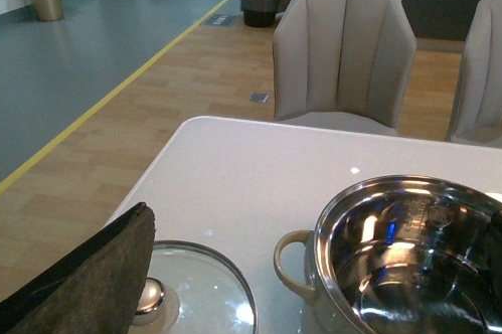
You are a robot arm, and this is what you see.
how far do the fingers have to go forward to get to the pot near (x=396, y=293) 8.8 inches
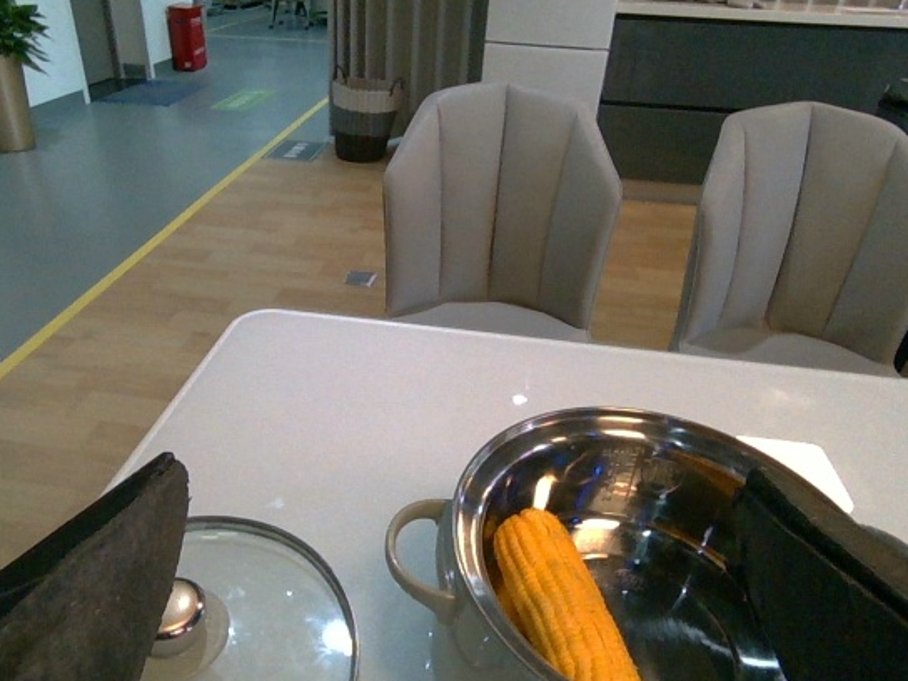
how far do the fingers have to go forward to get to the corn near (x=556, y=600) 6.8 inches
